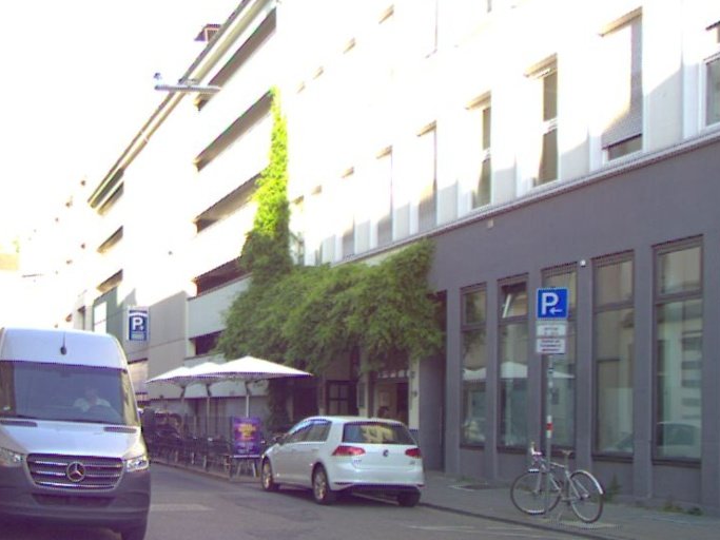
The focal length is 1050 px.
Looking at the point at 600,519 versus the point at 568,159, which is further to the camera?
the point at 568,159

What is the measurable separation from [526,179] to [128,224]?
126ft

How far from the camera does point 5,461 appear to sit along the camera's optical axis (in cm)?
1094

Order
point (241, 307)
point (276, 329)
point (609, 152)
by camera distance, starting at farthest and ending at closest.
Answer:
point (241, 307) → point (276, 329) → point (609, 152)

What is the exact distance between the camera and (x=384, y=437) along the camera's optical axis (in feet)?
57.4

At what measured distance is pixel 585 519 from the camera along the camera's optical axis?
1516 cm

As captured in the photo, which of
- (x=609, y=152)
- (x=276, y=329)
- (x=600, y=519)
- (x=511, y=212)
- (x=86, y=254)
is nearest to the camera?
(x=600, y=519)

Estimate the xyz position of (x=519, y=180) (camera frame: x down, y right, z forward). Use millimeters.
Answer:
(-1541, 2807, 21160)

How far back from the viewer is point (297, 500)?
56.4 feet

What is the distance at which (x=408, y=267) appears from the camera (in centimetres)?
2402

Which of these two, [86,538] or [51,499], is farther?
[86,538]

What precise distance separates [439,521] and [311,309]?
1226 centimetres

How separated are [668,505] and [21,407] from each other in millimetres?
9747

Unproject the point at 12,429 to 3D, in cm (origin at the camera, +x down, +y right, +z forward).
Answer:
(166, -380, 1105)

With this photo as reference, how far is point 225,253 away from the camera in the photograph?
3894 cm

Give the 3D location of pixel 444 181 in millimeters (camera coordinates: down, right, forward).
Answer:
(-1754, 1666, 23803)

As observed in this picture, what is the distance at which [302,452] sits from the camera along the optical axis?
18.4 metres

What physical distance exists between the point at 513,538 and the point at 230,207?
3087cm

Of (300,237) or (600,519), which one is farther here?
(300,237)

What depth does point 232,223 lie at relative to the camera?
38.3 m

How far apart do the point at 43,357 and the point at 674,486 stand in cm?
974

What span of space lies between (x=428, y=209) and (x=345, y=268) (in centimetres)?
254

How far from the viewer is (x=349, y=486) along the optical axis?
17734 millimetres
